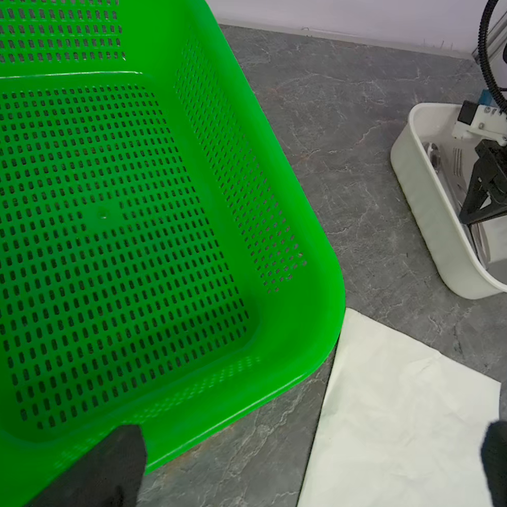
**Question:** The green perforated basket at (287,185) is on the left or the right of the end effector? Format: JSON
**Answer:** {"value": "left"}

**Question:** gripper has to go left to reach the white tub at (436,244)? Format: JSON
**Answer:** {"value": false}

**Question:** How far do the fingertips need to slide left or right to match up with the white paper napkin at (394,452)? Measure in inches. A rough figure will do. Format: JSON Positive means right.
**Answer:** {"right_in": 3}

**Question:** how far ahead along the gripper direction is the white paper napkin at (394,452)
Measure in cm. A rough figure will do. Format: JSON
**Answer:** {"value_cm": 14}

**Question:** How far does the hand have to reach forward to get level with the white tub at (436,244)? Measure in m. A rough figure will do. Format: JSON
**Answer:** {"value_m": 0.31}

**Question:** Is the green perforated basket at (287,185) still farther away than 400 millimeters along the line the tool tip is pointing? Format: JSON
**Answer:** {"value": false}

